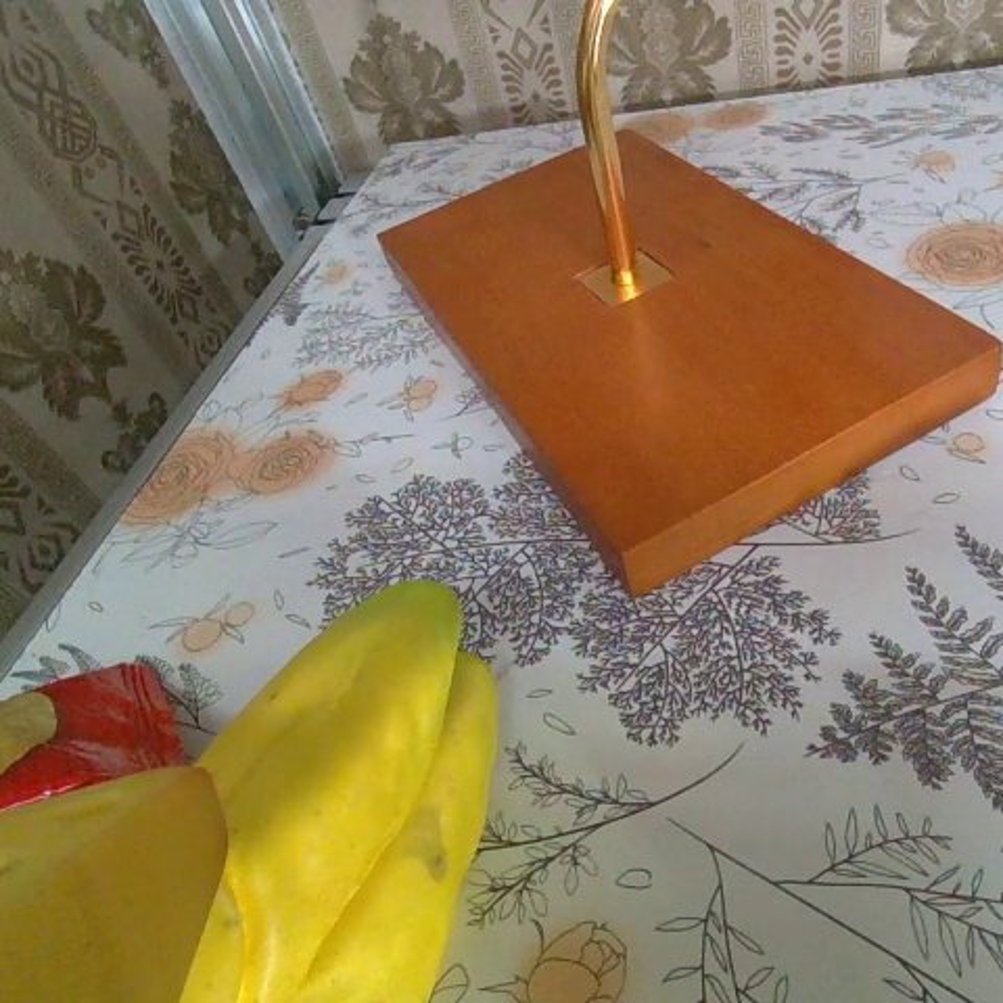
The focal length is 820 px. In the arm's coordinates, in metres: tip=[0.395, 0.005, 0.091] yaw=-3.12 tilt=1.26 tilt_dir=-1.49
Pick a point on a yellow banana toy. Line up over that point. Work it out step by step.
Yellow banana toy: pixel (352, 792)
Where the gripper would land: (696, 990)
Gap right in the picture: about -0.046 m
Gap up in the picture: about 0.015 m
Picture right, in the arm's axes = (cos(yaw), sin(yaw)) = (cos(-3.12), sin(-3.12)) = (-1.000, -0.022)
Picture up, in the arm's axes = (-sin(yaw), cos(yaw)) = (0.022, -1.000)
Move = gap right * picture right + gap up * picture up = -0.046 * (-1.000, -0.022) + 0.015 * (0.022, -1.000) = (0.046, -0.014) m
Target = tip + move = (0.395, 0.005) + (0.046, -0.014) = (0.441, -0.009) m
Distance to move = sqrt(0.046^2 + (-0.014)^2) = 0.048 m
Lined up already (within 0.02 m)? 0.048 >= 0.02, so no
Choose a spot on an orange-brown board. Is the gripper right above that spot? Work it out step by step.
Orange-brown board: pixel (686, 354)
Where the gripper would land: (696, 990)
Gap right in the picture: about 0.012 m
Gap up in the picture: about 0.161 m
Picture right, in the arm's axes = (cos(yaw), sin(yaw)) = (cos(-3.12), sin(-3.12)) = (-1.000, -0.022)
Picture up, in the arm's axes = (-sin(yaw), cos(yaw)) = (0.022, -1.000)
Move = gap right * picture right + gap up * picture up = 0.012 * (-1.000, -0.022) + 0.161 * (0.022, -1.000) = (-0.008, -0.161) m
Target = tip + move = (0.395, 0.005) + (-0.008, -0.161) = (0.387, -0.156) m
Distance to move = sqrt((-0.008)^2 + (-0.161)^2) = 0.161 m
Lined up (within 0.02 m)? 0.161 >= 0.02, so no
